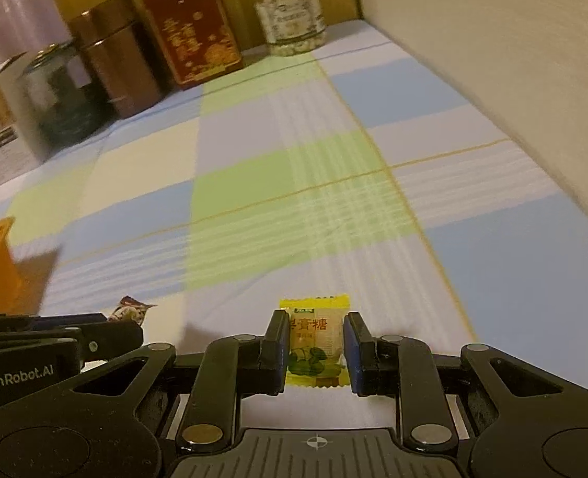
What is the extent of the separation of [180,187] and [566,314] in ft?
1.154

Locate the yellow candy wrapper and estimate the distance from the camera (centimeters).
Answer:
(316, 344), 13.5 centimeters

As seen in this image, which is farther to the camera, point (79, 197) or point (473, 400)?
point (79, 197)

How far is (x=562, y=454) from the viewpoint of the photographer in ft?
0.145

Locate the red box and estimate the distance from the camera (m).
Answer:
[192, 31], 0.513 m

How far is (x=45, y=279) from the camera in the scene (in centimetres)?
34.8

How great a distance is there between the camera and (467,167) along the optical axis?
0.957ft

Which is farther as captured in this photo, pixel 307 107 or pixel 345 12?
pixel 345 12

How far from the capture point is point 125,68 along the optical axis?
0.529 metres

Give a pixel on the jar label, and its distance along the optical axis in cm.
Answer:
(291,15), 51.3 cm

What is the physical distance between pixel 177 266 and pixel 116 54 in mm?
410

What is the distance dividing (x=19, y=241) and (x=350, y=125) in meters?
0.435

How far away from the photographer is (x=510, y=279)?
0.214 m

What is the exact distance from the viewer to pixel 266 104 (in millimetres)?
461

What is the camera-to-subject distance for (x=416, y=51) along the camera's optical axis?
45.6cm

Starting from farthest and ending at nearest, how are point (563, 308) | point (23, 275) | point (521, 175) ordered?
point (23, 275)
point (521, 175)
point (563, 308)

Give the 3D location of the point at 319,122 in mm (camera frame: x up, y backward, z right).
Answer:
(122, -398, 26)

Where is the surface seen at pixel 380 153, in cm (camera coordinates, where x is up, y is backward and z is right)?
(7.5, -33.3, 7.5)

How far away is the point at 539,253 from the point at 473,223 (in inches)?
2.07

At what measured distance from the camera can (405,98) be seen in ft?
1.275
